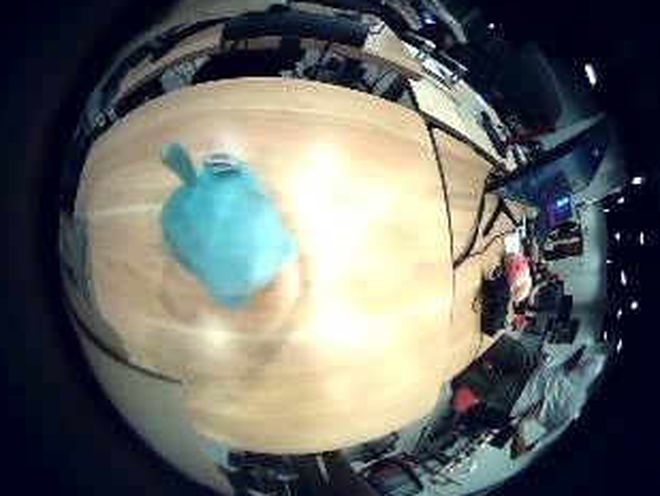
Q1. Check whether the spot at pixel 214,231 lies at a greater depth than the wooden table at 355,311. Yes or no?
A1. No.

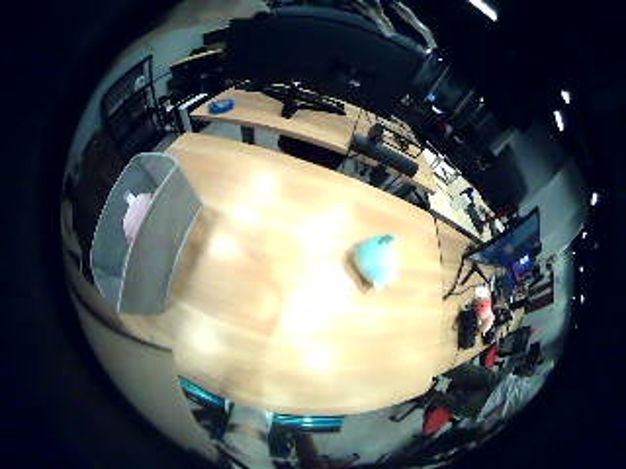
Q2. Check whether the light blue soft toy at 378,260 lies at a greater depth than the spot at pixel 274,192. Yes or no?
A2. No.

